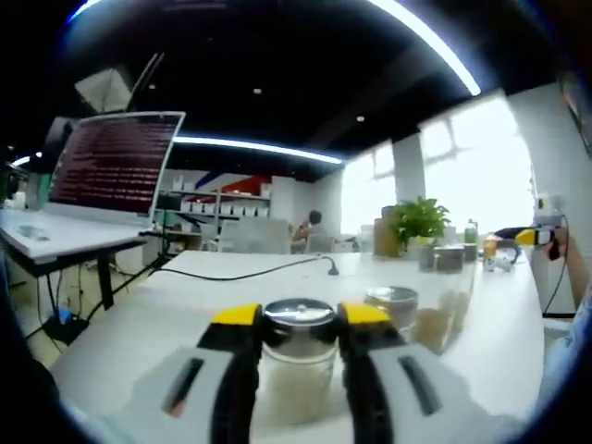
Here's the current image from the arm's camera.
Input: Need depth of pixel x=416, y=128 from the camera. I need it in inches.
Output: 99.5 inches.
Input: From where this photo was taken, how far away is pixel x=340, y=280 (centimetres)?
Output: 52.4 centimetres.
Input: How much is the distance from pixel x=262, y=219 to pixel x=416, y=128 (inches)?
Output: 112.6 inches.
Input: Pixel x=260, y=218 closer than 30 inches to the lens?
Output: No.
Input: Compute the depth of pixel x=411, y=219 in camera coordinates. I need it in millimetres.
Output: 941 millimetres.
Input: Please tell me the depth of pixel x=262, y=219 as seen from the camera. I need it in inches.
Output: 63.6 inches.
